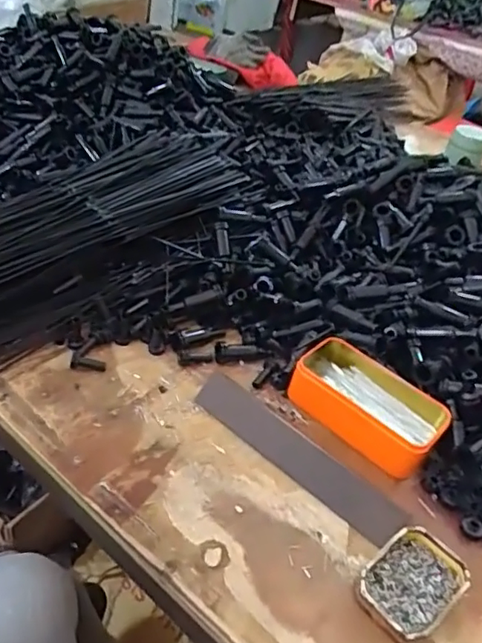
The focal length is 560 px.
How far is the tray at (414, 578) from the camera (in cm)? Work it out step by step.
Endpoints: (447, 547), (378, 623)
Real size ≈ 8.3 cm
Size in the image = √((447 − 378)² + (623 − 547)²) = 103 px
Distance from the camera = focal length × real size / size in the image = 560 × 8.3 / 103 = 45.1 cm
